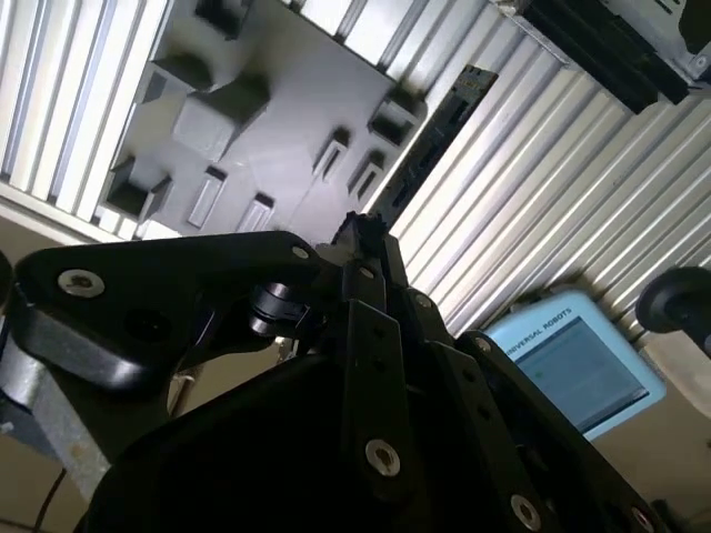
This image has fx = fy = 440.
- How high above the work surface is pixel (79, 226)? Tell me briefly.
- Relative to the work surface, the height of pixel (79, 226) is 0.0 centimeters.
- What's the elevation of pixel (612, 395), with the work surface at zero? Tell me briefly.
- Relative to the work surface, the height of pixel (612, 395) is 3.2 centimeters.
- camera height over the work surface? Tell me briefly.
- The lens's height over the work surface is 38.3 centimeters.
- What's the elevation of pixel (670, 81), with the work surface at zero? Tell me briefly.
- Relative to the work surface, the height of pixel (670, 81) is 15.6 centimeters.
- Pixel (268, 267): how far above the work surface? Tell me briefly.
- Measured up from the work surface, pixel (268, 267) is at 29.7 centimeters.
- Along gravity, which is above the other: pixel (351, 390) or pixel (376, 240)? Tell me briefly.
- Of pixel (351, 390) and pixel (376, 240), pixel (351, 390) is higher.
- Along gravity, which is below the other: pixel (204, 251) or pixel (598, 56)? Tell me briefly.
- The one that's lower is pixel (598, 56).
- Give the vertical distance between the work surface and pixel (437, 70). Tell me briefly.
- Pixel (437, 70) is 0.0 centimeters above the work surface.
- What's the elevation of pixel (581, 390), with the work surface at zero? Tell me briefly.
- Measured up from the work surface, pixel (581, 390) is at 3.2 centimeters.
